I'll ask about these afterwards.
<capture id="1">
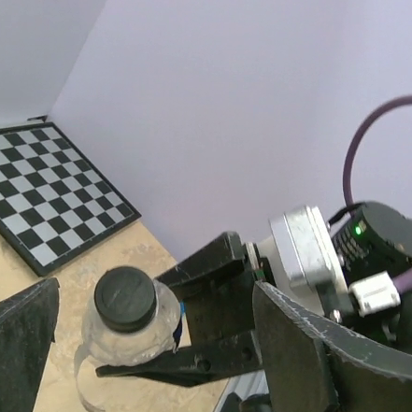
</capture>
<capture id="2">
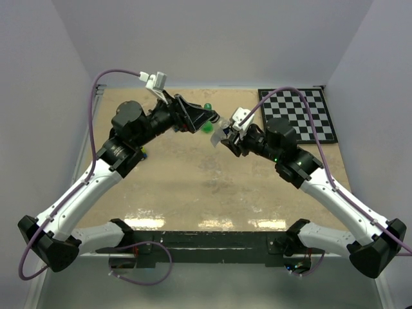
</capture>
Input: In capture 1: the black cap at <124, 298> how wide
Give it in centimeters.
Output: Approximately 2.9 centimetres.
